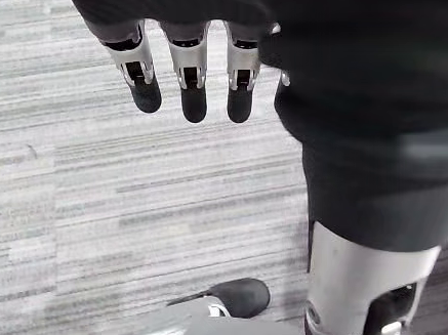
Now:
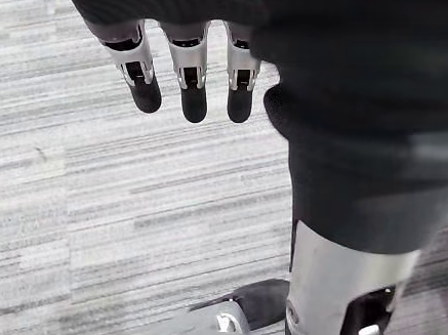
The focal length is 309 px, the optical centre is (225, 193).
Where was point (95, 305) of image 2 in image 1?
[79, 298]
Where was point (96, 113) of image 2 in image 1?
[87, 113]
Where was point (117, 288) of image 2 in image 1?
[99, 282]
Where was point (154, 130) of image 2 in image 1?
[141, 132]
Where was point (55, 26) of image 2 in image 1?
[51, 25]
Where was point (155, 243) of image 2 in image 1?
[137, 240]
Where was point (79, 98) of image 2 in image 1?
[71, 98]
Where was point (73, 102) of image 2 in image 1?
[64, 102]
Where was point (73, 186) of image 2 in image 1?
[61, 184]
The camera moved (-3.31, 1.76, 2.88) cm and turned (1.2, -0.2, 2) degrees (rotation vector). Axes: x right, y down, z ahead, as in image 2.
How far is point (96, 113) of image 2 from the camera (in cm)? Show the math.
Match in image 1: (87, 113)
Lens distortion: small
Corrected for the turn = (87, 113) rotated by (-1.2, 0.2, -2) degrees = (86, 125)
Parallax in y = 125 - 113 = 12 px
Pixels from centre = 125 - 193 = -68 px
Depth = (focal length * move down - pixels from centre * move ahead) / parallax = (309 * 1.76 - (-68) * 2.88) / 12 = (543.84 - (-195.84)) / 12 = 739.68 / 12 = 61.6 cm
